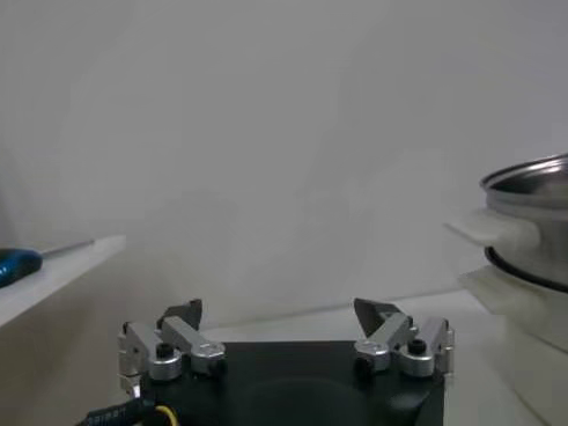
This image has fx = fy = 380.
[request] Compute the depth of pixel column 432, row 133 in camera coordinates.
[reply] I'd say 62.5 cm.
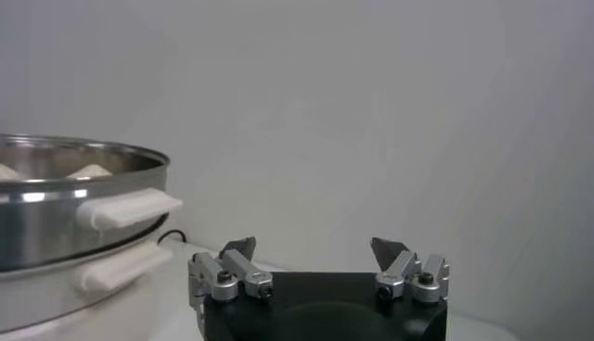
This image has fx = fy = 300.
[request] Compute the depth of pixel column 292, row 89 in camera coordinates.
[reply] I'd say 55.2 cm.
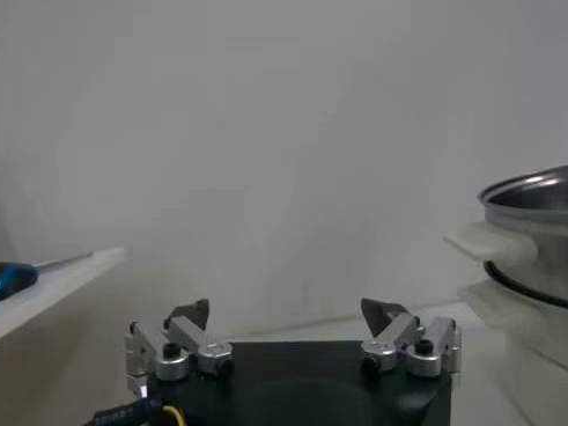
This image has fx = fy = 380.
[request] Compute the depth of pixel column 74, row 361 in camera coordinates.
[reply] I'd say 68.7 cm.
